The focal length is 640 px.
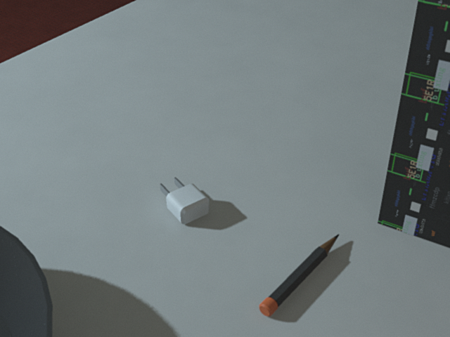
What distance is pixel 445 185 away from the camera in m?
0.42

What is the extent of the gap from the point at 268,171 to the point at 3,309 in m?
0.22

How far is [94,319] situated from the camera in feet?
1.32

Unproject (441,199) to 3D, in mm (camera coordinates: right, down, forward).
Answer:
(143, 21, 425)

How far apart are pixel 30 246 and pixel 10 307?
67 mm

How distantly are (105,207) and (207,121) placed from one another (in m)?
0.14

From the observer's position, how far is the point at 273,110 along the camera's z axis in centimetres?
58.3

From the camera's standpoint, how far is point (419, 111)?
39.7 cm

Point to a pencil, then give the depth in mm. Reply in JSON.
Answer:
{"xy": [296, 278], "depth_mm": 413}

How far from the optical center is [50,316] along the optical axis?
0.35m

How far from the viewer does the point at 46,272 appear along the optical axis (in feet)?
1.42

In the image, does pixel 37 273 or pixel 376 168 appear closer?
pixel 37 273

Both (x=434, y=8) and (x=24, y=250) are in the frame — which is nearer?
(x=434, y=8)

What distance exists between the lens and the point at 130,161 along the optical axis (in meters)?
0.53

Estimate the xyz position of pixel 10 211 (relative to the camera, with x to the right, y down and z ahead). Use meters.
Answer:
(-0.160, 0.032, 0.481)

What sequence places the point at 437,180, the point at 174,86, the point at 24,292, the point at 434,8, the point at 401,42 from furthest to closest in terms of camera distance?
the point at 401,42, the point at 174,86, the point at 437,180, the point at 24,292, the point at 434,8

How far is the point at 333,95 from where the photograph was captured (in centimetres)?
60.2

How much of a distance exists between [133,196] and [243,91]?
0.570 feet
